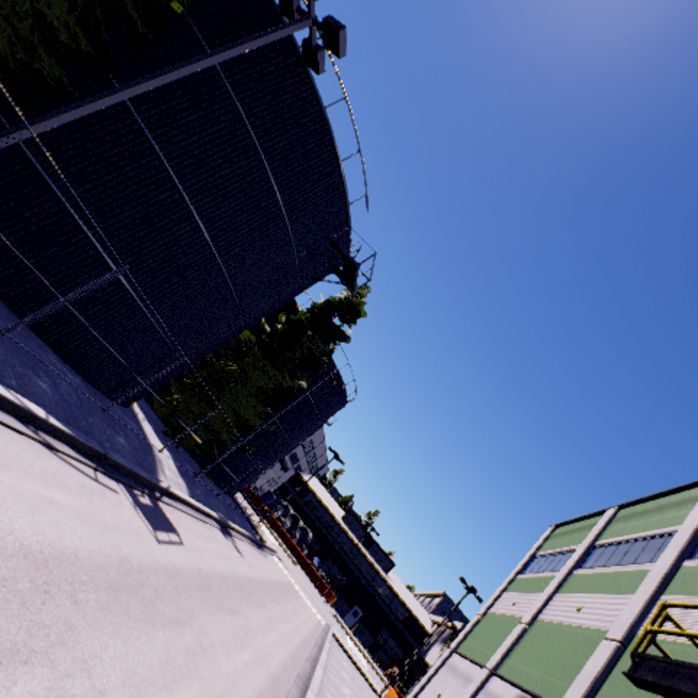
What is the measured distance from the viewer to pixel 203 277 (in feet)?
58.5

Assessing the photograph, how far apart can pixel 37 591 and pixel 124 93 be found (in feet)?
30.0

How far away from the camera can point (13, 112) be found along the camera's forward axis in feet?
44.3

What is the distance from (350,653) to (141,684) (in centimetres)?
3399

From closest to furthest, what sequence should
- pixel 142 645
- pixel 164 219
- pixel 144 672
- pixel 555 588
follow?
pixel 144 672, pixel 142 645, pixel 164 219, pixel 555 588

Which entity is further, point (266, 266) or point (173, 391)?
point (173, 391)

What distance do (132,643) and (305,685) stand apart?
1001 centimetres

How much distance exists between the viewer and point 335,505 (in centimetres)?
8080

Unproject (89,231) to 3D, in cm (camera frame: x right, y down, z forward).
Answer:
(-783, -362, 1487)

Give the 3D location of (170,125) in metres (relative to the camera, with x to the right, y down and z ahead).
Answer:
(-5.58, -7.11, 15.16)

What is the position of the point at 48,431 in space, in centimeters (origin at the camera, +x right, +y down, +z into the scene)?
(-591, 162, 986)

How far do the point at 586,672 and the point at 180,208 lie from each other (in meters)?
19.3

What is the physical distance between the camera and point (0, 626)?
190 inches

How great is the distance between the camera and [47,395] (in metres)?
11.9

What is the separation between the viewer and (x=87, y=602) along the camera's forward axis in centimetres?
663

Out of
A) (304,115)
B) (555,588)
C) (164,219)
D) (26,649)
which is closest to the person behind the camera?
(26,649)

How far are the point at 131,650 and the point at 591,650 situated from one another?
1449 cm

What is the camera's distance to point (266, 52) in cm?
1606

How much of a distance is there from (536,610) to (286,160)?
72.2 feet

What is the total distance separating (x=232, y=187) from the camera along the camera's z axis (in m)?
16.7

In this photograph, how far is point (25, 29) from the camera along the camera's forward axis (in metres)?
11.1

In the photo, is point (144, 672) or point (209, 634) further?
point (209, 634)

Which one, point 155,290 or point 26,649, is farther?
point 155,290
